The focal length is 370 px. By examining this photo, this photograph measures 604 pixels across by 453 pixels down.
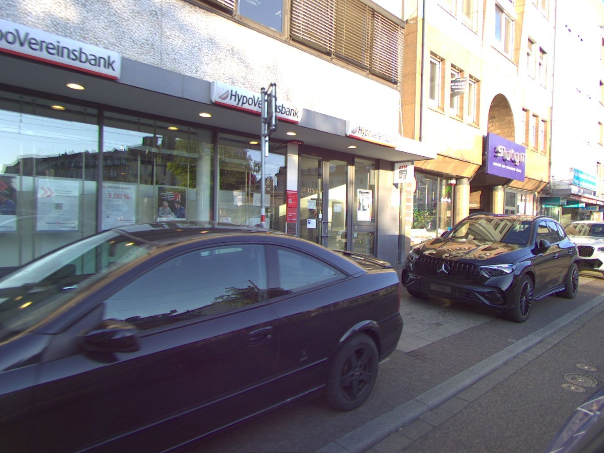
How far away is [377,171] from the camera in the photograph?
11.1m

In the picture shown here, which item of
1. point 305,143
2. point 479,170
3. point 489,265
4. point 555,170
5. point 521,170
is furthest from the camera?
point 555,170

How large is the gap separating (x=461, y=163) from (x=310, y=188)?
5.54 meters

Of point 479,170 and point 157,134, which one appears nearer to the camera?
point 157,134

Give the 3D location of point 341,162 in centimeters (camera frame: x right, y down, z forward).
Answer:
(128, -200, 1222)

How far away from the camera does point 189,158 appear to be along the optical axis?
7.73 meters

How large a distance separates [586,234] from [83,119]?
13197mm

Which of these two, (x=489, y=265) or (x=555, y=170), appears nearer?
(x=489, y=265)

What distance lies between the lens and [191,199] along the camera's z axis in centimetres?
852

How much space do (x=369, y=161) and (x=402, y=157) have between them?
3.16ft

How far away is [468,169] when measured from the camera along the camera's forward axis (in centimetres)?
1454

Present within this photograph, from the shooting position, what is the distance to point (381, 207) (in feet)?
36.6

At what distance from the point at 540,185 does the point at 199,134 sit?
19.3 meters

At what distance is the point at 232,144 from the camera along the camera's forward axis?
31.0 feet

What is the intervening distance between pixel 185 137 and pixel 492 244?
21.4 feet

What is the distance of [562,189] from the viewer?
66.0 ft

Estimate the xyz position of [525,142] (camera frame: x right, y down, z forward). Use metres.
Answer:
(10.17, -3.67, 17.43)

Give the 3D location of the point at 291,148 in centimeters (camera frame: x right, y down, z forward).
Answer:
(-26, -176, 877)

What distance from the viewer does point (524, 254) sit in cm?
604

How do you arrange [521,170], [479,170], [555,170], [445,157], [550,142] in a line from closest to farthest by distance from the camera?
[445,157] → [479,170] → [521,170] → [550,142] → [555,170]

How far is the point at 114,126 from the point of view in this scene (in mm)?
7650

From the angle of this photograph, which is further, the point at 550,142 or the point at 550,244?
the point at 550,142

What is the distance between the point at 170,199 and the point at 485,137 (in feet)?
40.5
